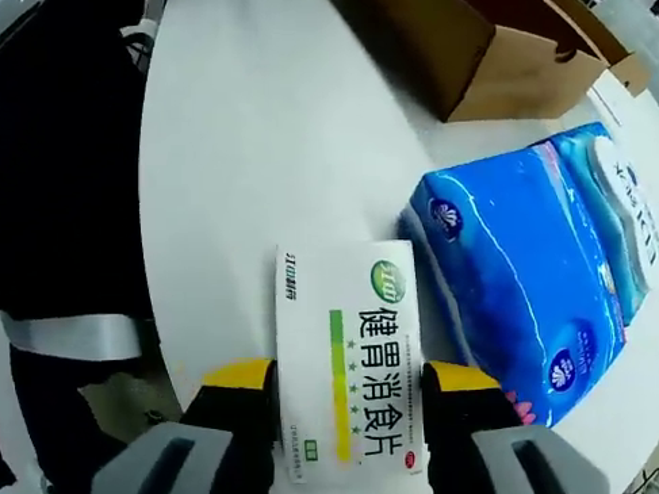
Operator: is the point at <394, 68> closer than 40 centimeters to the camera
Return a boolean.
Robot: true
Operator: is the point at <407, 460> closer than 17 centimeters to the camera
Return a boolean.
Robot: true
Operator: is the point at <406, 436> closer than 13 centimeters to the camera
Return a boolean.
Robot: true
